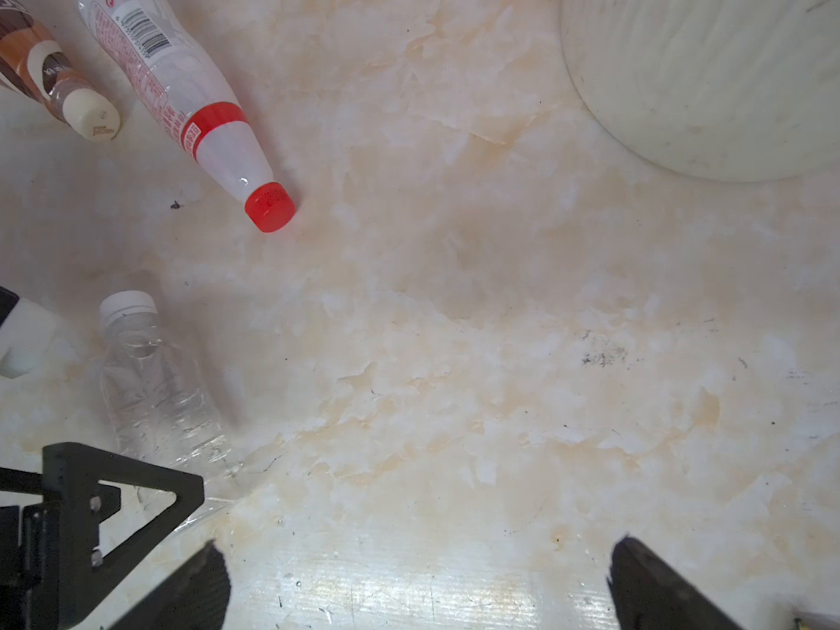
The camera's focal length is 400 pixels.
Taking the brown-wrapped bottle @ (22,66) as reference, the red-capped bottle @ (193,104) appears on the right side in the photo.
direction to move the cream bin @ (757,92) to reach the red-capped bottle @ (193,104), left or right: left
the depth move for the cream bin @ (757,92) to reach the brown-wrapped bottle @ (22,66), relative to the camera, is farther
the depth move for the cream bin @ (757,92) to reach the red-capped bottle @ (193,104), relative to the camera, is farther
